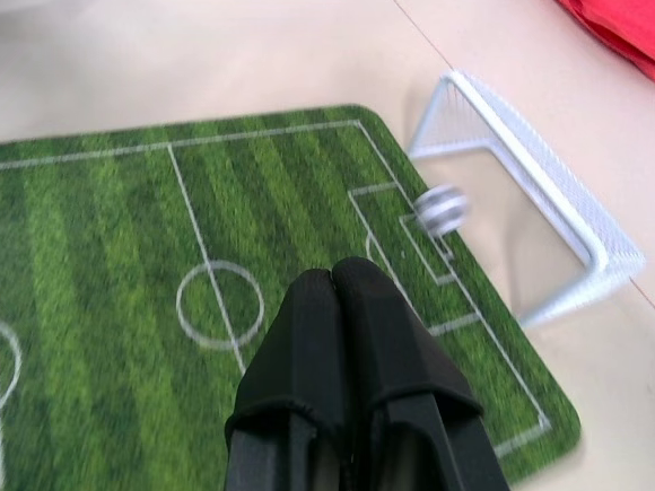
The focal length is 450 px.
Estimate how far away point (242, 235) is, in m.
0.178
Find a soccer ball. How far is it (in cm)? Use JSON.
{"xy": [440, 207], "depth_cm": 20.4}
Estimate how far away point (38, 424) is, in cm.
12.7
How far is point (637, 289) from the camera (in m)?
0.228
